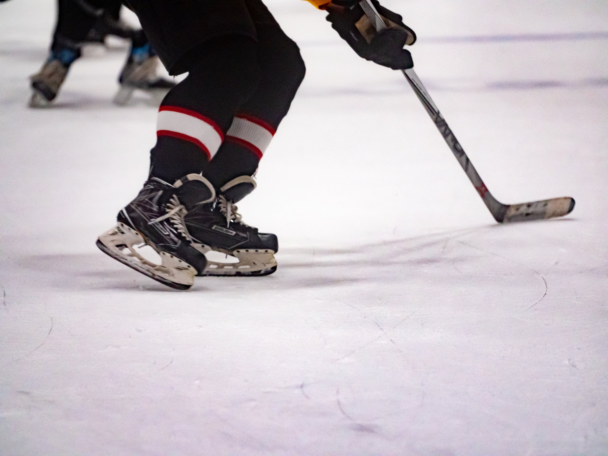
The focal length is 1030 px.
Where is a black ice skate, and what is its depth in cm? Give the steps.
Position in the image: (157, 234)
Endpoints: (156, 178), (157, 280)
Size in pixels = √((157 − 156)² + (280 − 178)²) = 102 px
Real size ≈ 25.7 cm
Depth = focal length × real size / size in pixels = 1030 × 25.7 / 102 = 259.5 cm
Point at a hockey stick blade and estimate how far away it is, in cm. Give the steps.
Position in the image: (538, 210)
Endpoints: (496, 219), (574, 203)
Size in pixels = √((574 − 496)² + (219 − 203)²) = 80 px
Real size ≈ 24.5 cm
Depth = focal length × real size / size in pixels = 1030 × 24.5 / 80 = 315.4 cm
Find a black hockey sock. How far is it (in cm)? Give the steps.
Position in the image: (231, 163)
Endpoints: (206, 177), (253, 152)
Size in pixels = √((253 − 206)² + (177 − 152)²) = 53 px
Real size ≈ 14.1 cm
Depth = focal length × real size / size in pixels = 1030 × 14.1 / 53 = 274.0 cm
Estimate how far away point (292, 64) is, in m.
2.756
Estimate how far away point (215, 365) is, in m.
2.145
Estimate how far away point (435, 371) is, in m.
2.124
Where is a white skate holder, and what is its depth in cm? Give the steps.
Position in the image: (134, 260)
Endpoints: (101, 235), (192, 283)
Size in pixels = √((192 − 101)² + (283 − 235)²) = 103 px
Real size ≈ 25.9 cm
Depth = focal length × real size / size in pixels = 1030 × 25.9 / 103 = 259.0 cm
